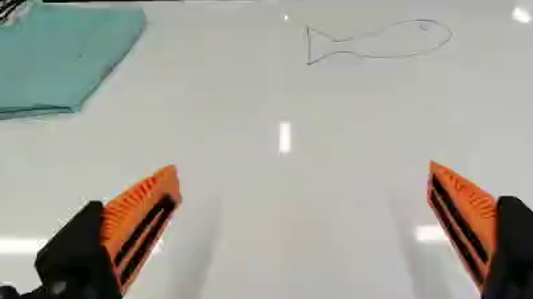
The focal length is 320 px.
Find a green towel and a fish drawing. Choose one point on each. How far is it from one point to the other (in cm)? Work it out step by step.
Green towel: pixel (40, 65), depth ≈ 40.3 cm
Fish drawing: pixel (409, 38), depth ≈ 49.7 cm
Gap across the image ≈ 51.1 cm
Depth gap = 49.7 - 40.3 = 9.4 cm
Distance = √(gap across the image² + depth gap²) = √(51.1² + 9.4²) = 52.0 cm
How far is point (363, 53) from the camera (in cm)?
46.4
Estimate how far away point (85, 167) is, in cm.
29.9
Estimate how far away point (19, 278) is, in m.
0.222
